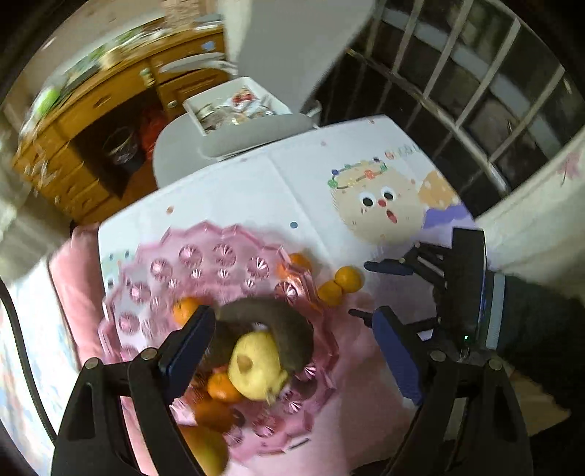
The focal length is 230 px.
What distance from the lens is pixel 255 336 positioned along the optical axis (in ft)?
0.674

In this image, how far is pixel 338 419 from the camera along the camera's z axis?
231 mm

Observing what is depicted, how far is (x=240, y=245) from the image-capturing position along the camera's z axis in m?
0.246

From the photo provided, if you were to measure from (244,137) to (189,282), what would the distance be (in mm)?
258

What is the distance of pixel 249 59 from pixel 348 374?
0.851 meters

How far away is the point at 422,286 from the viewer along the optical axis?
30.0 centimetres

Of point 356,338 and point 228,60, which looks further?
point 228,60

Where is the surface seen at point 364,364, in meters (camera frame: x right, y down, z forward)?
(0.096, 0.154, 0.259)

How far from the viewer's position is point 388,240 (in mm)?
323

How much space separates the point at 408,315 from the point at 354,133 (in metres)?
0.354

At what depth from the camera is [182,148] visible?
2.019ft

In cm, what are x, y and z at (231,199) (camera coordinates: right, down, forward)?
(-9.1, -7.6, 33.2)

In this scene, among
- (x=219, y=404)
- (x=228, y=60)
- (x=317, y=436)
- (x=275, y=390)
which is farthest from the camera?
(x=228, y=60)

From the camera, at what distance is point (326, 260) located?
12.06 inches

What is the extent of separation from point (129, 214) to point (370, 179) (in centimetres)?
42.5

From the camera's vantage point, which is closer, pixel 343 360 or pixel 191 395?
pixel 191 395

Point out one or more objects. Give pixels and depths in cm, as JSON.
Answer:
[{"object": "yellow pear", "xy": [256, 369], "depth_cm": 18.3}]

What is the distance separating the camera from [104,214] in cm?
101.8
